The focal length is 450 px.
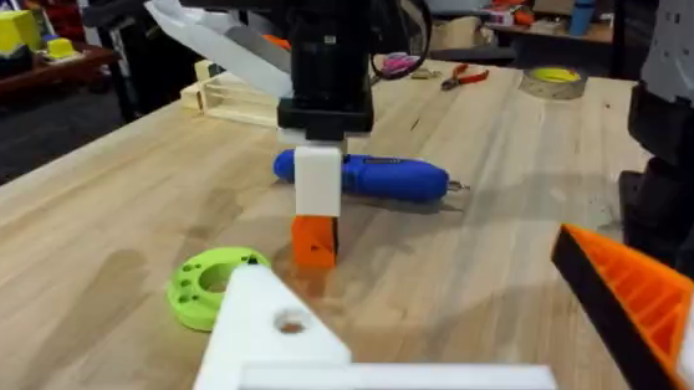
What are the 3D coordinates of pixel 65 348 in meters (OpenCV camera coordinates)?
(-0.220, 0.120, 0.351)

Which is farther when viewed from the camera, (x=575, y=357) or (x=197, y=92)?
(x=197, y=92)

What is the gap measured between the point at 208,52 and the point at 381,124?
0.415m

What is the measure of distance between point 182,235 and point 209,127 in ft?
0.920

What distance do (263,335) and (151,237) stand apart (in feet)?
1.258

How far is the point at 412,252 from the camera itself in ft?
1.448

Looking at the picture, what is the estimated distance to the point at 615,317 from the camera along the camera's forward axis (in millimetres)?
179

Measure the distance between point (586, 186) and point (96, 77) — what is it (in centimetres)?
382.7

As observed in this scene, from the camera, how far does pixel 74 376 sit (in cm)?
32.9

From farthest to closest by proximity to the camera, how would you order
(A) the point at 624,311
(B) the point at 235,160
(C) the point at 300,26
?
(B) the point at 235,160 → (C) the point at 300,26 → (A) the point at 624,311

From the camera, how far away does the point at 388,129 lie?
683 mm

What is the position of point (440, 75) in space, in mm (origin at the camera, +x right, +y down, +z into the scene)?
(183, -234, 887)

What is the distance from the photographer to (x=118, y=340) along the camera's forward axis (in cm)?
35.6

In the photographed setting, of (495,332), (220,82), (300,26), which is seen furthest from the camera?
(220,82)

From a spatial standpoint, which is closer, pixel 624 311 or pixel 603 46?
pixel 624 311

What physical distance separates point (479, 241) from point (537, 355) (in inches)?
5.44

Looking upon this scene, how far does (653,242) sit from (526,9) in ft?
6.063

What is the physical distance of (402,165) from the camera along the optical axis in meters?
0.498

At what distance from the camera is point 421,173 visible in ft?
1.601

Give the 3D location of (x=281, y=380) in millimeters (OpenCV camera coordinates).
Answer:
(-16, 46, 112)

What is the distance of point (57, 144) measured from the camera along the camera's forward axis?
2.732 meters

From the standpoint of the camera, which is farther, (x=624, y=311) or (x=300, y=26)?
(x=300, y=26)

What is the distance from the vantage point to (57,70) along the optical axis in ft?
4.394
